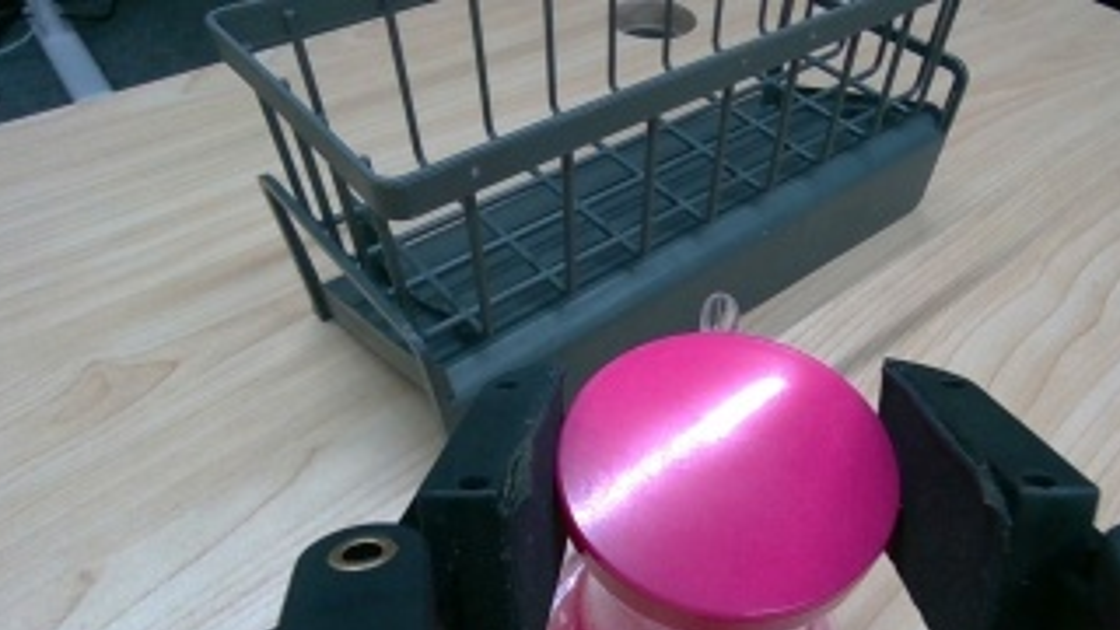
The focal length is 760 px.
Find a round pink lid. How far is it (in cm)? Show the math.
Location: (722, 463)
Endpoints: (561, 484), (897, 484)
Apparent size = 897 − 561 = 336 px
True size ≈ 4.1 cm
Depth = focal length × true size / apparent size = 760 × 4.1 / 336 = 9.3 cm
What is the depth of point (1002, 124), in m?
0.375
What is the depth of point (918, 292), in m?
0.294
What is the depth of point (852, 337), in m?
0.277
